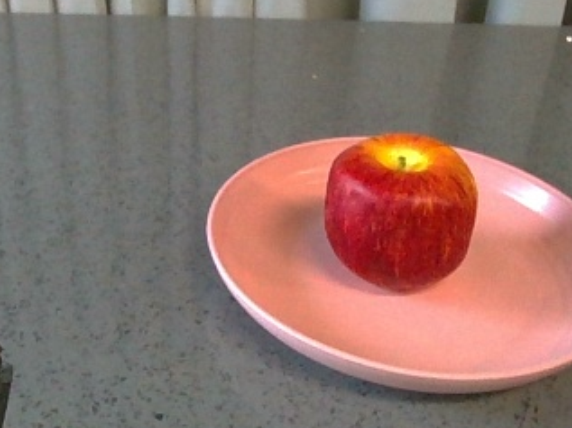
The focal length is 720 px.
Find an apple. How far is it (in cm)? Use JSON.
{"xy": [399, 188], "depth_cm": 30.5}
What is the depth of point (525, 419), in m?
0.278
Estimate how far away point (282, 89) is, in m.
0.571
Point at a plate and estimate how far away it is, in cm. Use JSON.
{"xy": [533, 300], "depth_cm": 33.4}
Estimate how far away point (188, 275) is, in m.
0.355
